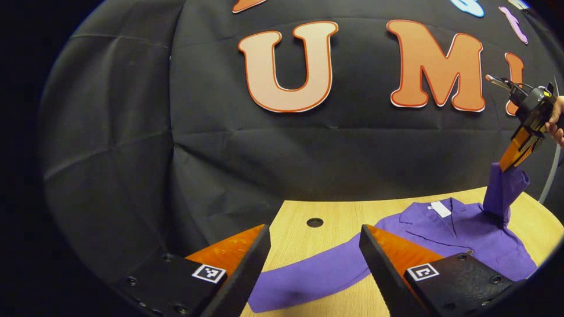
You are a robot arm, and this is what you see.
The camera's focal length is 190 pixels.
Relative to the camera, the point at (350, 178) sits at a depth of 0.620 m.
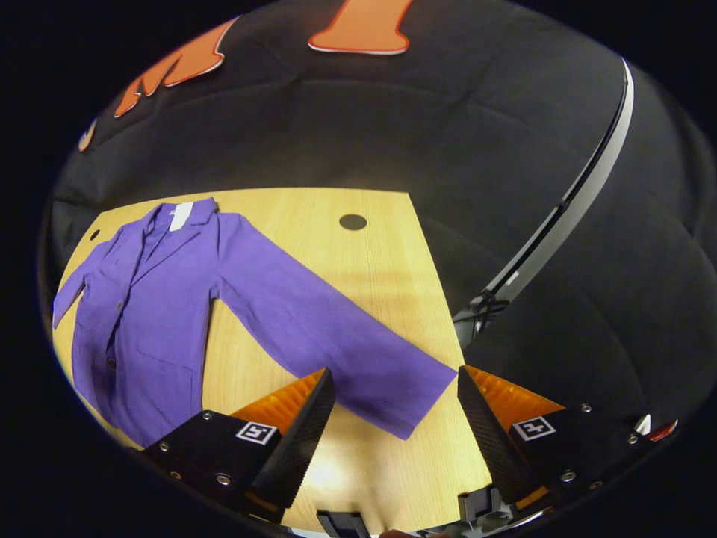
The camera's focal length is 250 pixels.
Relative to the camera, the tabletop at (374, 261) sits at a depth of 0.404 m.
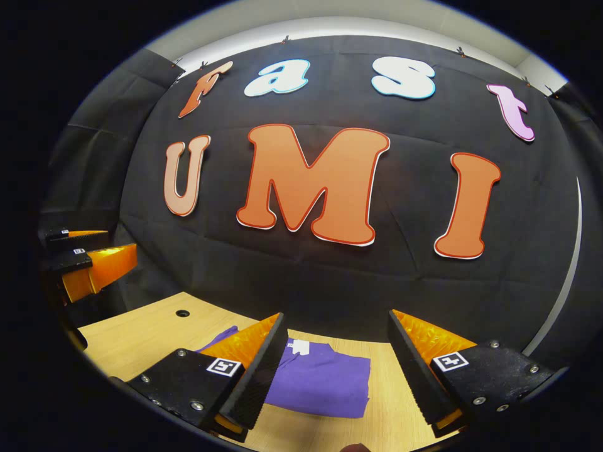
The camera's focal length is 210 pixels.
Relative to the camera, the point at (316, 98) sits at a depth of 0.183 m.
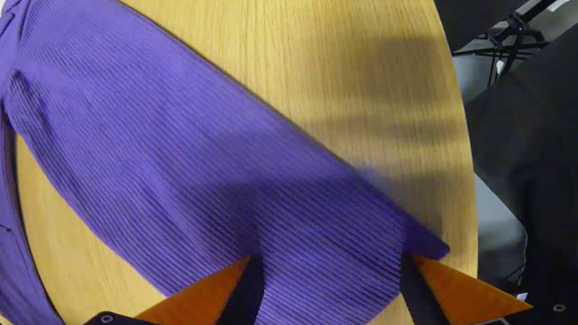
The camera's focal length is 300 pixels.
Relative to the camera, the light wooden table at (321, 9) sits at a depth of 0.152 m.
